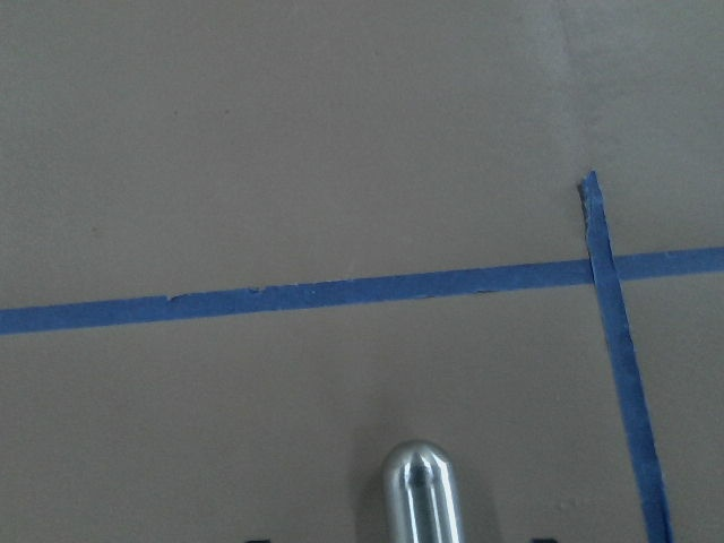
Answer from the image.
Under 100 millimetres from the camera, the surface at (x=368, y=195)? Write 1 for yes and 0 for no.
=> 0
Do you think the surface at (x=585, y=89) or the surface at (x=358, y=467) is closer to the camera?
=> the surface at (x=358, y=467)
the camera and the surface at (x=546, y=172) less than 300 millimetres apart? Write 1 for yes and 0 for no.
=> 1
Estimate the camera's range to the surface at (x=83, y=477).
=> 186 millimetres
Along the viewing direction, how far away is the surface at (x=620, y=326)?
=> 201 millimetres
How distant is the surface at (x=546, y=172) from the surface at (x=368, y=195)?
=> 74 millimetres
